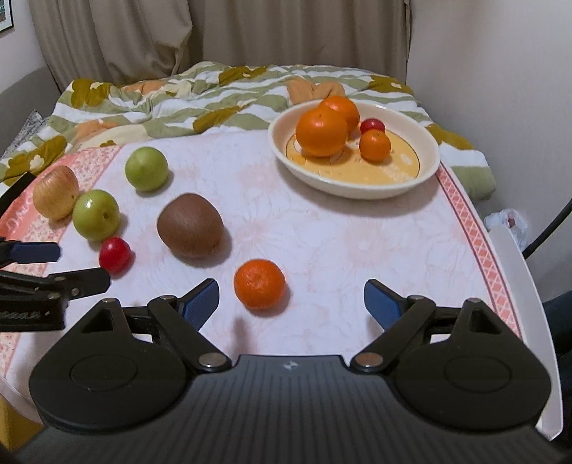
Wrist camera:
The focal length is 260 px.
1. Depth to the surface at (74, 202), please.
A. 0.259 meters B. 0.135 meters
A
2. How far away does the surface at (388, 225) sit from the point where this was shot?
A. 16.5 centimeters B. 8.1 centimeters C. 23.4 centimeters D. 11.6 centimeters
C
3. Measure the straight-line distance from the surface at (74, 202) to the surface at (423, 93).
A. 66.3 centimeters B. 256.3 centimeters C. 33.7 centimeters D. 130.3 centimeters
D
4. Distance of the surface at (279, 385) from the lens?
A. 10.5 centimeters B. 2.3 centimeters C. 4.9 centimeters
C
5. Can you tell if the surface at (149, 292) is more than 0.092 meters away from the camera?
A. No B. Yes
B
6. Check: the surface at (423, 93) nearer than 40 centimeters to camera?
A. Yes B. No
B
